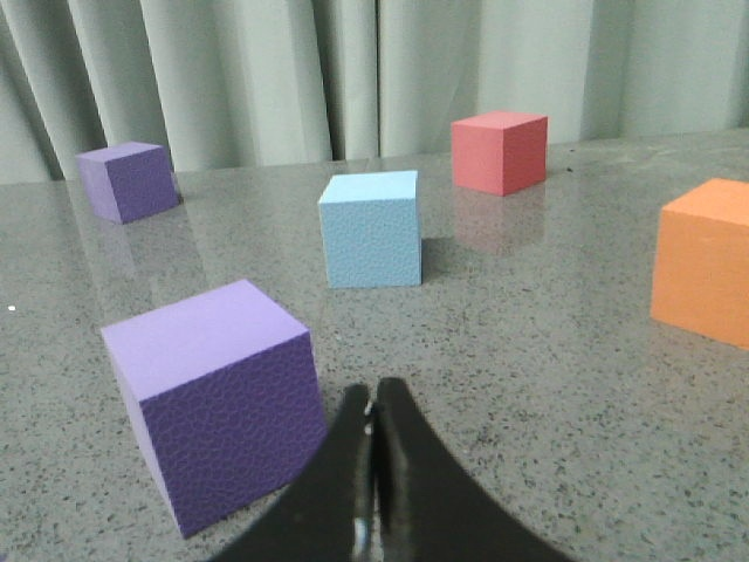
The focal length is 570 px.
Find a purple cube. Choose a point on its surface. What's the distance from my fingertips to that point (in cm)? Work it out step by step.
Where the fingertips would meet: pixel (385, 425), depth: about 11.7 cm
Purple cube: pixel (214, 368), depth: about 19.2 cm
Ahead = object depth - fingertip depth = 19.2 - 11.7 = 7.5 cm
Right of the fingertips: about -5.5 cm
Down from the fingertips: about 0.2 cm
Total distance = sqrt(ahead^2 + right^2 + down^2) = sqrt(7.5^2 + (-5.5)^2 + 0.2^2) = 9.3 cm
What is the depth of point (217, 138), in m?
0.713
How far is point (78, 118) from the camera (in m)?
0.719
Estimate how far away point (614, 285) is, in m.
0.345
